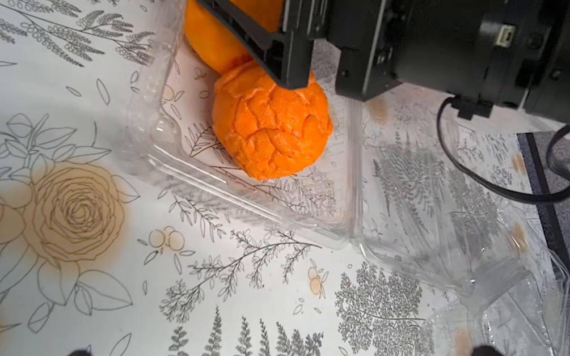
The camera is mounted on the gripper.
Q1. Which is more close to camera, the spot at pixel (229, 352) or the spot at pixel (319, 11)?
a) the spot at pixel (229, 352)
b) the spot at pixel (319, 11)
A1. b) the spot at pixel (319, 11)

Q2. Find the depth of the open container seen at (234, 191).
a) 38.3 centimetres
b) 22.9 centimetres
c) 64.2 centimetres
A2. b) 22.9 centimetres

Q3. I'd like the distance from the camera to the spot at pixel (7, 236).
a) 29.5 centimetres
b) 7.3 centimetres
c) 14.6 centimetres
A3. c) 14.6 centimetres

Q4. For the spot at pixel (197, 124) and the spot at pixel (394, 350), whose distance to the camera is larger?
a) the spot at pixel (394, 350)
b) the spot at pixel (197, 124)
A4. a) the spot at pixel (394, 350)

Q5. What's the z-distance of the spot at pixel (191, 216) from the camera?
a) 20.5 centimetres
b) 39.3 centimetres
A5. a) 20.5 centimetres

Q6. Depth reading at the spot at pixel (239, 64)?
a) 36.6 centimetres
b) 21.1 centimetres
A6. b) 21.1 centimetres

